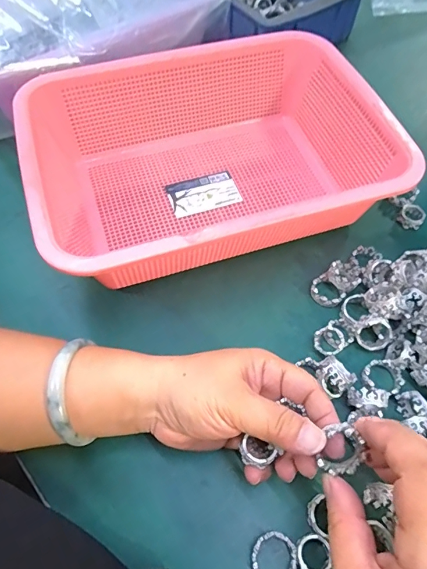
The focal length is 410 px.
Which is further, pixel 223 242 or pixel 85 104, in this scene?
pixel 85 104

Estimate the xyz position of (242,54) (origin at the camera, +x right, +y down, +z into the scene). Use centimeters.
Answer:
(2.9, -22.6, 41.1)

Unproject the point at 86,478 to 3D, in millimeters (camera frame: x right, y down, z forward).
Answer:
(-86, 133, 277)

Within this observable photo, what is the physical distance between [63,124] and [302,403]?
0.332 m

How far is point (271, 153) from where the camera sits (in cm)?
43.8

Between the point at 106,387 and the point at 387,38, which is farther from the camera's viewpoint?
the point at 387,38

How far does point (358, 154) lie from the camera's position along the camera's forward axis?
0.379 meters

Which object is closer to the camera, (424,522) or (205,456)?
(424,522)

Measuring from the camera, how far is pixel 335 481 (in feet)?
0.712

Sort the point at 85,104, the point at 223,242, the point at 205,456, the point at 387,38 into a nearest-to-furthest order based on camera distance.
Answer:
the point at 205,456
the point at 223,242
the point at 85,104
the point at 387,38

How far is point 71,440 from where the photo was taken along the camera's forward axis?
0.823 ft

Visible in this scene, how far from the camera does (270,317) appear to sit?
0.343 meters

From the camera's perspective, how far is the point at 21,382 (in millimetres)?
252

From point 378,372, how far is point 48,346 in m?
0.243

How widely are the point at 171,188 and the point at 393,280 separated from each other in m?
0.223

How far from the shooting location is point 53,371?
0.249 metres

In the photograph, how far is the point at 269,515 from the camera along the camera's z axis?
0.872 ft

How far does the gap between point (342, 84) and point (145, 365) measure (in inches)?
12.62

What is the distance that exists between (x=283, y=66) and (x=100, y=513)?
1.433 ft

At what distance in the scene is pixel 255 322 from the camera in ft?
1.120

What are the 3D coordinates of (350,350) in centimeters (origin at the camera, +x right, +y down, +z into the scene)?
(11.0, 5.3, 32.5)

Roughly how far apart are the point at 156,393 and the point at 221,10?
16.64 inches

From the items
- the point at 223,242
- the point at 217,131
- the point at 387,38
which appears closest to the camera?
the point at 223,242
